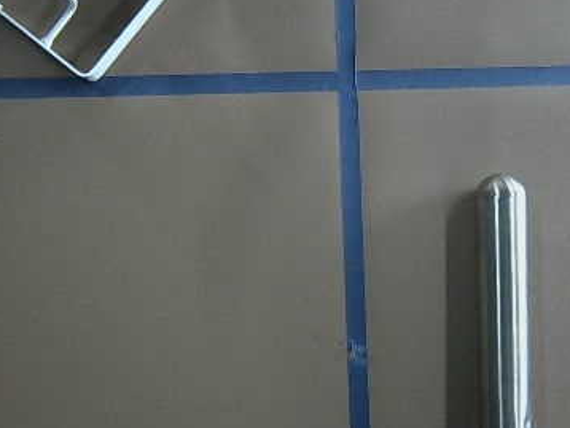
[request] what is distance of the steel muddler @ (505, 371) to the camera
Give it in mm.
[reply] 346 millimeters.
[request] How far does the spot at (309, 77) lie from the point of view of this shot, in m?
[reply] 0.360 meters.
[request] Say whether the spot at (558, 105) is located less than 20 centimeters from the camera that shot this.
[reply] No.
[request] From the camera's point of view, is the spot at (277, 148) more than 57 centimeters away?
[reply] No.
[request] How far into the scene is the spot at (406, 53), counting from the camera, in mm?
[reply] 361 millimeters.
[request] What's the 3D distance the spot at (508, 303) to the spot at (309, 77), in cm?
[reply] 14.4 centimeters.
